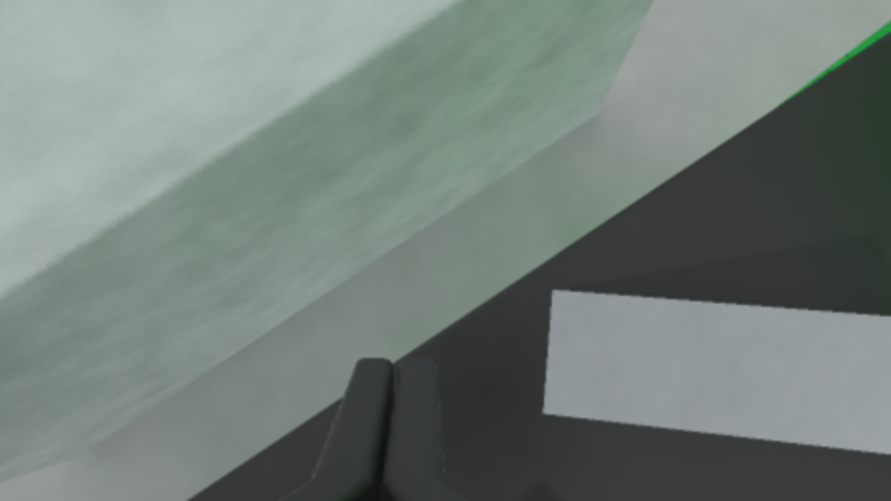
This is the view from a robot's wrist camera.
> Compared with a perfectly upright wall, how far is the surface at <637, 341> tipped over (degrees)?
80 deg
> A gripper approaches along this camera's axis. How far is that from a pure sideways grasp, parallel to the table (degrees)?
83 deg
